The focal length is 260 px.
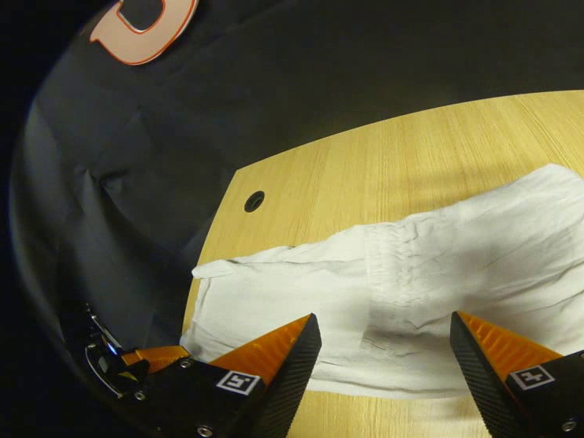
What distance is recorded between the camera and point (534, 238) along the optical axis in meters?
0.140

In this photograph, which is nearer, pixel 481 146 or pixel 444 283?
pixel 444 283

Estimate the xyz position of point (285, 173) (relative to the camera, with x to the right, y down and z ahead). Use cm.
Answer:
(-1.5, -10.2, 50.7)

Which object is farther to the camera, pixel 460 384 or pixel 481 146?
pixel 481 146

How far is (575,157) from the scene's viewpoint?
16.3 cm

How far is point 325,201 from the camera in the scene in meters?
0.396

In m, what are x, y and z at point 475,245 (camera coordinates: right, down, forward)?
(0.166, 0.030, 0.187)

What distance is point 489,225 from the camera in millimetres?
185

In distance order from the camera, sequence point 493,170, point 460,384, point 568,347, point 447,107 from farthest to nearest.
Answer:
point 447,107 → point 493,170 → point 460,384 → point 568,347

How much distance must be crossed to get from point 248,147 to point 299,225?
0.264 meters

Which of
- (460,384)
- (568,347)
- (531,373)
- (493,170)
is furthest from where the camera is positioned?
(493,170)

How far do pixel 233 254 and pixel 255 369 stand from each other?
0.375 meters

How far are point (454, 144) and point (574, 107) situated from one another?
0.868 ft

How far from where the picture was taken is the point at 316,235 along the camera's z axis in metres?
0.366

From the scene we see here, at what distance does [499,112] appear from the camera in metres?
0.275

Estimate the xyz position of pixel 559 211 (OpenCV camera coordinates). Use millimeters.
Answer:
(228, -6, 127)

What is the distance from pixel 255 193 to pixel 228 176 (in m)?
0.156

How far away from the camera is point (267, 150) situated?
55.0 centimetres

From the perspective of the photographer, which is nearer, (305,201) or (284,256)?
(284,256)

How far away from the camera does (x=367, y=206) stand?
0.341 metres

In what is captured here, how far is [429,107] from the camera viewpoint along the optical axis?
36.0 centimetres

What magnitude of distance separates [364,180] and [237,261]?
25.7 cm

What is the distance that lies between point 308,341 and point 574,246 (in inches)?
8.52
